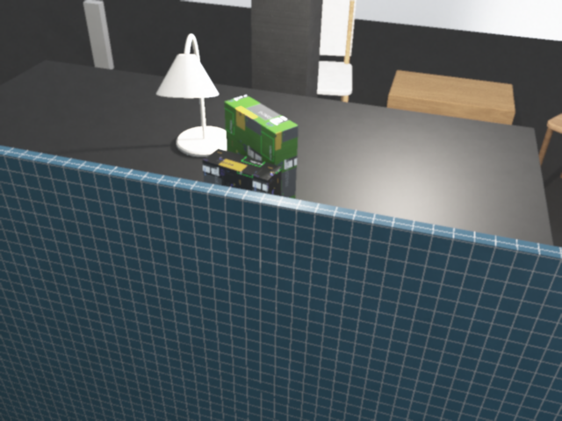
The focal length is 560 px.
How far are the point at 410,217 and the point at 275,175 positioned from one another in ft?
1.371

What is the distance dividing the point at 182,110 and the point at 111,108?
234 mm

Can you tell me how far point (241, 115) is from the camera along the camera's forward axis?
3.925ft

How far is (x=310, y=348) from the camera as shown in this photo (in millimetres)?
809

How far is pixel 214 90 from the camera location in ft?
4.327

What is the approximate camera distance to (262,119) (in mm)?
1167

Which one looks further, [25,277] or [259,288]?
[25,277]

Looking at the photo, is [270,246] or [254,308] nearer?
[270,246]

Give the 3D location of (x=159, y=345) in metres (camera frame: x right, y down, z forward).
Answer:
(-0.199, 0.220, 0.910)

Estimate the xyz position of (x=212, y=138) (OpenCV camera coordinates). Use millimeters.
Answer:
(-204, -214, 1645)

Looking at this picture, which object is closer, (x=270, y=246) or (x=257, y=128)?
(x=270, y=246)

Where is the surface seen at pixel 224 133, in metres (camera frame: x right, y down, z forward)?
(-0.170, -0.230, 1.668)

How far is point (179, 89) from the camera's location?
126.8cm

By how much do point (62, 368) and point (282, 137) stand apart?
2.009 ft

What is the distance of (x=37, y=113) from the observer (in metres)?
1.793

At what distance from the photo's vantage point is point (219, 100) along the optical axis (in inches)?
74.80

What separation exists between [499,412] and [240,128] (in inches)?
29.67

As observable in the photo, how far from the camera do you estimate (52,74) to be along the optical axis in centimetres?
205.1

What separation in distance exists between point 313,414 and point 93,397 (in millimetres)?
447

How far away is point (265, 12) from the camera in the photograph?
246.0 cm

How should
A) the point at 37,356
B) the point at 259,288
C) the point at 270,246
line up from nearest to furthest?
1. the point at 270,246
2. the point at 259,288
3. the point at 37,356

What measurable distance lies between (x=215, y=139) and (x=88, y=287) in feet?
2.740

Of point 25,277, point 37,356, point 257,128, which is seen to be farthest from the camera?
point 257,128
